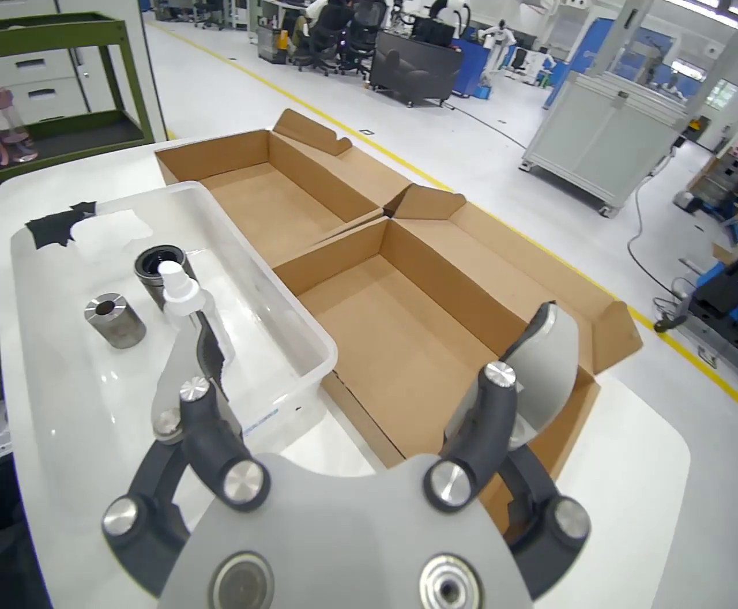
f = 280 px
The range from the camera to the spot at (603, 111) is 2.09 m.
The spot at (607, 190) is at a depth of 2.31 m.
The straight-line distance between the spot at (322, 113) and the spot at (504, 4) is 5.58 m.
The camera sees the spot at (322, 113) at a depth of 2.67 m.
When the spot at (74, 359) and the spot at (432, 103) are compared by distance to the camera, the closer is the spot at (74, 359).
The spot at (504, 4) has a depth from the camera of 4.88 m.
